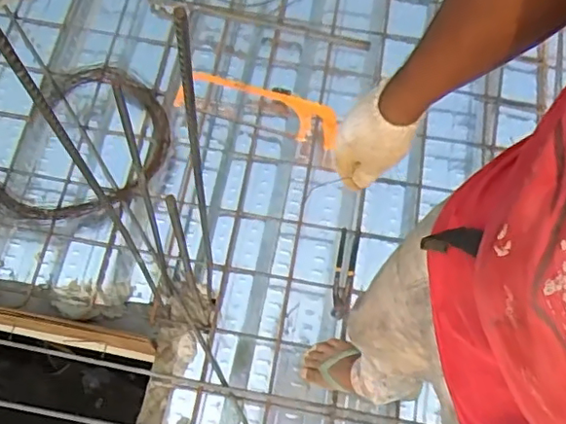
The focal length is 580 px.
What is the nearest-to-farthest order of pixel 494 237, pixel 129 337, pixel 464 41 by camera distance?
pixel 494 237 → pixel 464 41 → pixel 129 337

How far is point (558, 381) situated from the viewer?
312 millimetres

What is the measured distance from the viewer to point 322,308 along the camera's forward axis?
1.439 m

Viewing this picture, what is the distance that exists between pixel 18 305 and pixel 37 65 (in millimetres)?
719

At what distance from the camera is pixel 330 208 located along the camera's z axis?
152.7 centimetres

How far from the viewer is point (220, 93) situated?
166.0 cm

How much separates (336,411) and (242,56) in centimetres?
104.6

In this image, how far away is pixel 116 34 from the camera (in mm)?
1725

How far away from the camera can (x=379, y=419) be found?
4.311ft

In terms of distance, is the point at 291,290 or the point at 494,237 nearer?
the point at 494,237

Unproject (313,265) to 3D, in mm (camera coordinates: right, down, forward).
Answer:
(77, 139, 1487)

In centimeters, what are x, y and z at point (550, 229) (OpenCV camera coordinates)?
(14.3, 0.9, 31.8)

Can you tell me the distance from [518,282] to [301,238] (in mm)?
1180

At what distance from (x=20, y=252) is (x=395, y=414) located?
1024mm

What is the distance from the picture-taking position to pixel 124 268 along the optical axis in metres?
1.434

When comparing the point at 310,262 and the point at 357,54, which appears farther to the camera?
the point at 357,54

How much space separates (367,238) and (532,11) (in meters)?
1.071

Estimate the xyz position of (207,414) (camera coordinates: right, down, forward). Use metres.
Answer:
(-0.170, 0.461, 1.302)

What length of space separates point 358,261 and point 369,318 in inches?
26.24

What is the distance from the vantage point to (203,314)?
1385 mm

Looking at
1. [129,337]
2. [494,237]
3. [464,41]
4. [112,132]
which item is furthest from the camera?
[112,132]

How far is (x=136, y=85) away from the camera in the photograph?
1.558m

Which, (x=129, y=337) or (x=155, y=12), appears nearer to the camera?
(x=129, y=337)
